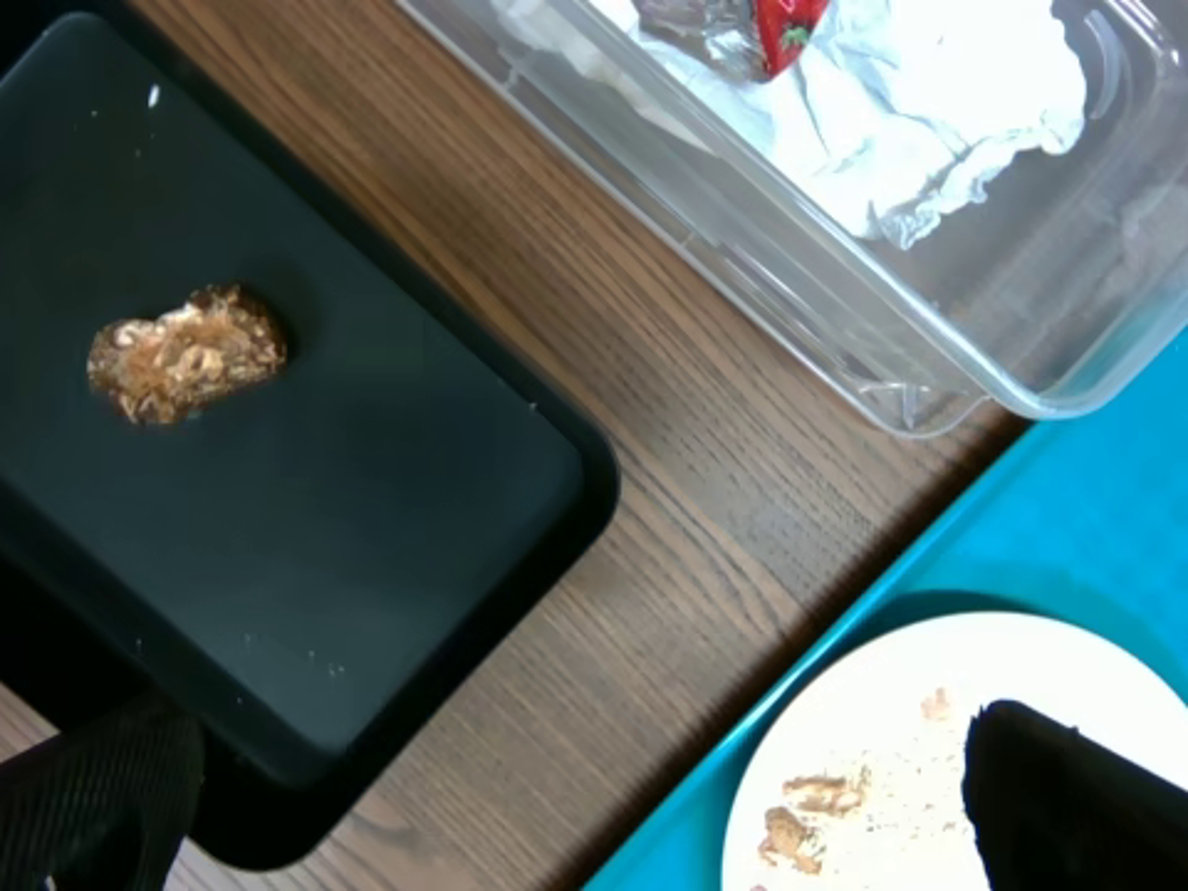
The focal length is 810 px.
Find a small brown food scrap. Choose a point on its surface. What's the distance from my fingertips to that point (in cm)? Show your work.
Where the fingertips would meet: at (577, 733), depth ≈ 9.5 cm
Small brown food scrap: at (174, 362), depth ≈ 26.6 cm
Ahead = object depth - fingertip depth = 26.6 - 9.5 = 17.1 cm
Right of the fingertips ≈ -13.6 cm
Down from the fingertips ≈ -6.2 cm
Total distance = sqrt(ahead^2 + right^2 + down^2) = sqrt(17.1^2 + (-13.6)^2 + (-6.2)^2) = 22.7 cm
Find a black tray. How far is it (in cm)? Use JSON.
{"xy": [278, 558], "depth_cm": 29.4}
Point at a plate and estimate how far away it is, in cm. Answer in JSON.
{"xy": [862, 743], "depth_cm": 29.6}
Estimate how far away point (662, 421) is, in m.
0.301
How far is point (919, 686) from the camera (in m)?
0.296
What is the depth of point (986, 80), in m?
0.280
